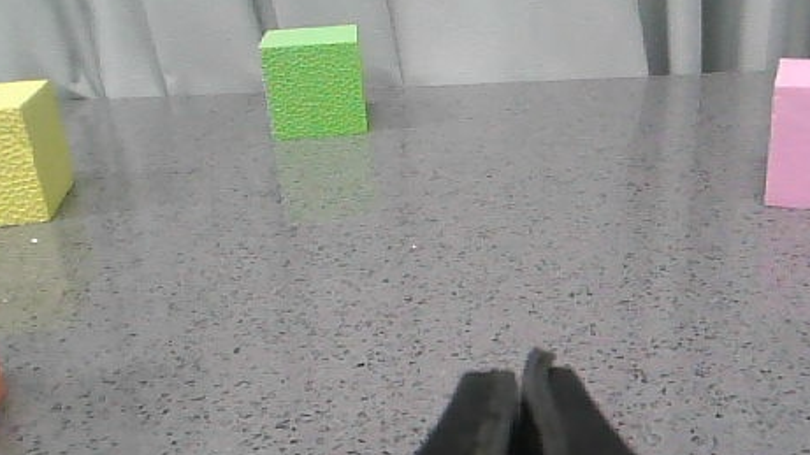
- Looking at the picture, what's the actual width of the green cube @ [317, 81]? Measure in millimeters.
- Around 62 millimeters
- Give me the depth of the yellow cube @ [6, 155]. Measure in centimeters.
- Around 42.4 centimeters
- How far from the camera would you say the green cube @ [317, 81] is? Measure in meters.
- Around 0.547 meters
